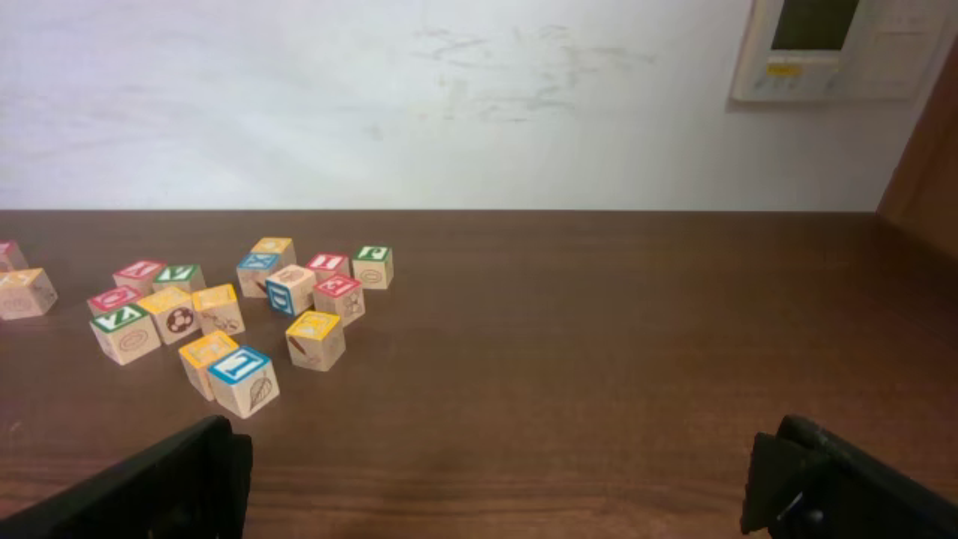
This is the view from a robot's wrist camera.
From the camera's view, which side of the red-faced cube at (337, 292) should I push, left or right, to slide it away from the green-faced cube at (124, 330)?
left
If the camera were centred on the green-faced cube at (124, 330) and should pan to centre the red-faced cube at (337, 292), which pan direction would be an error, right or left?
left
